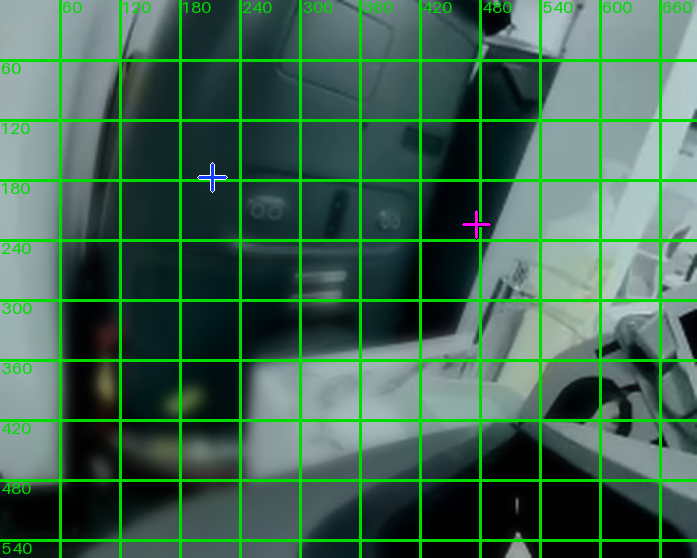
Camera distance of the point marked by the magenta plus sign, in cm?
About 91.9 centimeters.
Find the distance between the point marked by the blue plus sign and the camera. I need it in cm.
54.3 centimeters or so.
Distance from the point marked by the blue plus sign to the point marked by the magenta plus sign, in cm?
My estimate is 62.9 centimeters.
